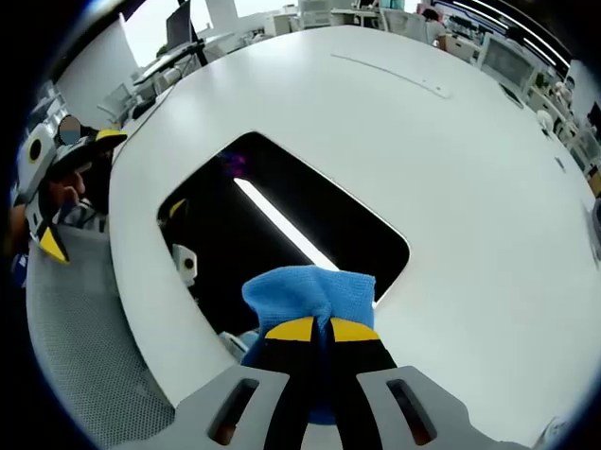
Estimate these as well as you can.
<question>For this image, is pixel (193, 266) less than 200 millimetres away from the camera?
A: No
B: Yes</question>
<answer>B: Yes</answer>
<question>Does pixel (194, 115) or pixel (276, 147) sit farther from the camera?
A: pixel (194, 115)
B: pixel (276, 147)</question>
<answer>A: pixel (194, 115)</answer>
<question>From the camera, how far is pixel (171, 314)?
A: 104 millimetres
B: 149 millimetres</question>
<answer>B: 149 millimetres</answer>
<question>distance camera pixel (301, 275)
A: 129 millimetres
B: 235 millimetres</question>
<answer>A: 129 millimetres</answer>
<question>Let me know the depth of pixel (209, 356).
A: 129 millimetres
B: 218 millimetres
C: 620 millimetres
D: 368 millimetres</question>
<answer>A: 129 millimetres</answer>
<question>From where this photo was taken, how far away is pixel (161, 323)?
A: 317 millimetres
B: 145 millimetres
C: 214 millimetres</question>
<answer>B: 145 millimetres</answer>
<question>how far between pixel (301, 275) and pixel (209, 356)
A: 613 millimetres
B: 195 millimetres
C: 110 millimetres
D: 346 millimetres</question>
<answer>C: 110 millimetres</answer>
